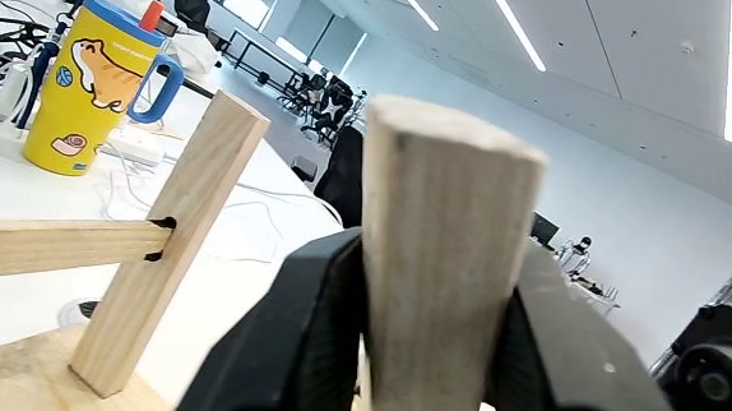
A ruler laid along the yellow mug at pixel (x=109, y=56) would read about 205 millimetres.
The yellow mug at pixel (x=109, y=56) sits 444 millimetres from the camera.
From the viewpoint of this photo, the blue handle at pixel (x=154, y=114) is 552 millimetres away.
